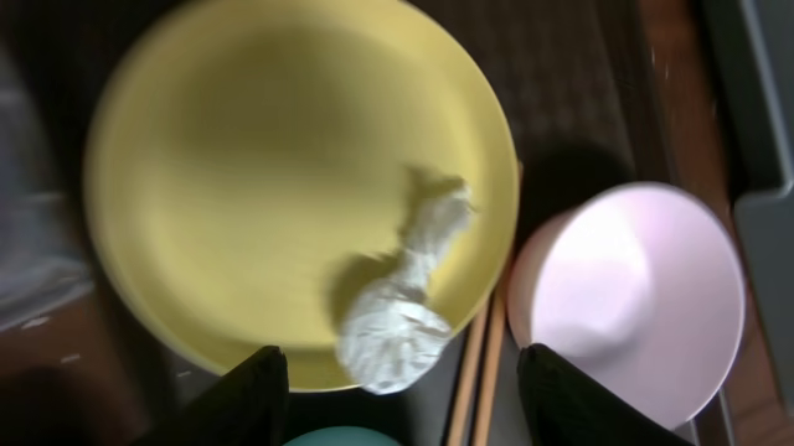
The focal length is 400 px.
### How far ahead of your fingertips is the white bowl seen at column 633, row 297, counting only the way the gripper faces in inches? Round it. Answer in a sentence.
It's 5 in.

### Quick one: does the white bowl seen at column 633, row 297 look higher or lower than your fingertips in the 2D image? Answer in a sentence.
In the 2D image, the white bowl seen at column 633, row 297 appears higher than the fingertips.

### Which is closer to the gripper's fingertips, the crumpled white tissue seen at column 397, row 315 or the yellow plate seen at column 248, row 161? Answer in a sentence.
Closest is the crumpled white tissue.

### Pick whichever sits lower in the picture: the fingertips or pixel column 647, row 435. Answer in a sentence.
In the picture, pixel column 647, row 435 appears lower than the fingertips.

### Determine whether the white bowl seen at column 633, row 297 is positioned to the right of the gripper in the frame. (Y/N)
Y.

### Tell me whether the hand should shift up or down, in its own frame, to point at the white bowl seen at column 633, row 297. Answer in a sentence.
It's down.

